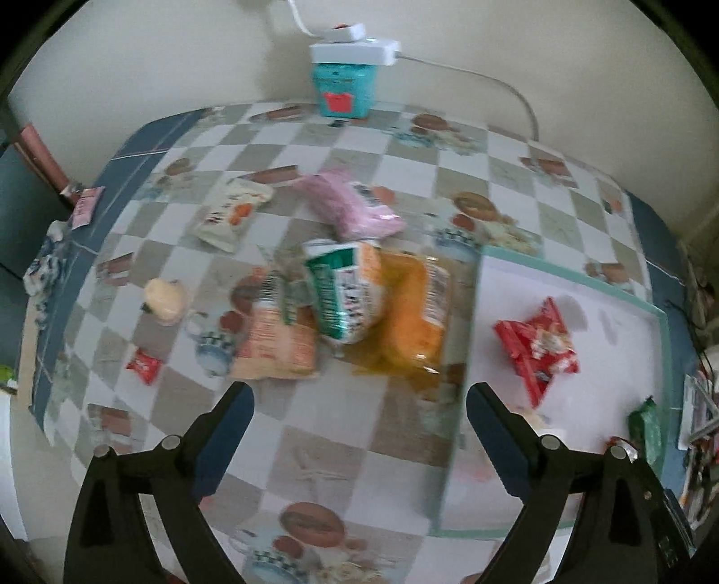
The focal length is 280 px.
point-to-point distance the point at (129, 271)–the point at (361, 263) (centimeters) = 29.9
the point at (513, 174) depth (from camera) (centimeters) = 28.7
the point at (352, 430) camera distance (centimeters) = 19.3
